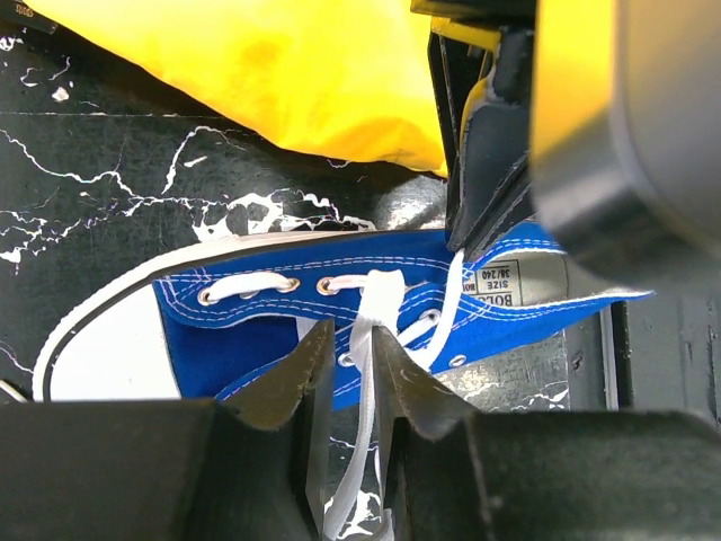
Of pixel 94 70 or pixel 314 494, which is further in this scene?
pixel 94 70

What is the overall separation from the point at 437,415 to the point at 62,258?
0.647ft

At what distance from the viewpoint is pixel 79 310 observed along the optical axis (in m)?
0.173

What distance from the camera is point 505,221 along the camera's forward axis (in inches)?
5.47

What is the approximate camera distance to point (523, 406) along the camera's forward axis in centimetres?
25.2

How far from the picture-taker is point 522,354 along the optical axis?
0.252 metres

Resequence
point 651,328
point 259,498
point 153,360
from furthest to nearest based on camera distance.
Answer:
point 651,328
point 153,360
point 259,498

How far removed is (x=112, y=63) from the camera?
0.205m

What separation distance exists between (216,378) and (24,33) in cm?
18.0

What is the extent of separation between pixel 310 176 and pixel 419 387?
0.160m

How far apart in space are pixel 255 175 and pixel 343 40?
7.6 cm

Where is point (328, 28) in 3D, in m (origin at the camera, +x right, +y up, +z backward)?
(-0.016, 0.113, -0.201)

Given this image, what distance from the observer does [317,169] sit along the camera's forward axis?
22.7 cm

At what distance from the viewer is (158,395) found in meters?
0.167

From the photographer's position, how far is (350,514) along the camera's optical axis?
22.7cm

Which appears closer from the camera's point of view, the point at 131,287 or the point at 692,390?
the point at 131,287

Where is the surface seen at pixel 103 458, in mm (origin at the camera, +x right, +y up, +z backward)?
(-19, -13, -32)

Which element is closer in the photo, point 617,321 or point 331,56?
point 331,56

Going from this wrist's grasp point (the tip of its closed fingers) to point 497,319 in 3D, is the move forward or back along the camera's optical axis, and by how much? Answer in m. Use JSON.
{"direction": "forward", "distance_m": 0.032}

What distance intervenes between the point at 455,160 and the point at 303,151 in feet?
0.289

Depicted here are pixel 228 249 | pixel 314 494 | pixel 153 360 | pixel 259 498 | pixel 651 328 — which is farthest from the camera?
pixel 651 328

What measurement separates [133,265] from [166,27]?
0.104 metres

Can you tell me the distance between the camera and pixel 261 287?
0.169 metres

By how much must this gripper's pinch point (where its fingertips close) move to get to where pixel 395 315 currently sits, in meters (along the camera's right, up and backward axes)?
(0.014, 0.005, -0.006)

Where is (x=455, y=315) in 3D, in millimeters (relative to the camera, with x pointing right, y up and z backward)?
(37, -16, -174)

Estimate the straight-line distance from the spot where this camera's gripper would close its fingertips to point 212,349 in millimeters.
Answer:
61

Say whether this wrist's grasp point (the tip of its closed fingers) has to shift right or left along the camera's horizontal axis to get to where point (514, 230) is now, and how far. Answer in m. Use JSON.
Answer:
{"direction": "right", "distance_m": 0.067}
